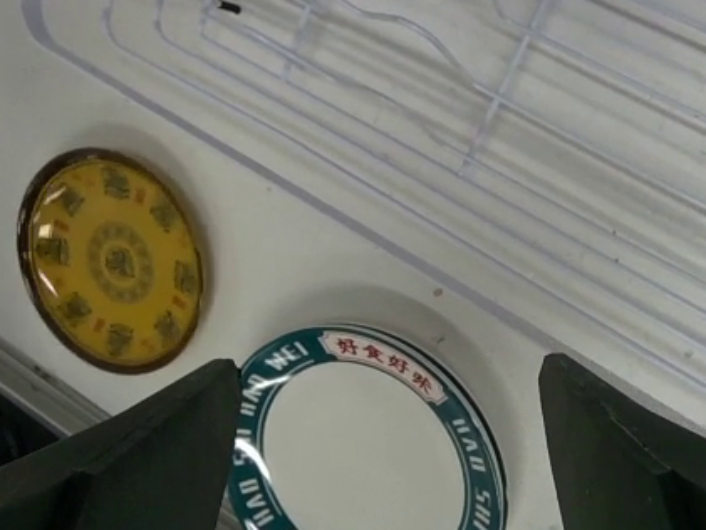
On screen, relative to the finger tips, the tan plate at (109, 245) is higher.
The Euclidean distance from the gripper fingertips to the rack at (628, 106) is 209 millimeters.
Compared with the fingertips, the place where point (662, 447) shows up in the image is lower.
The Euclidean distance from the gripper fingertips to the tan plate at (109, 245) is 360 millimeters.
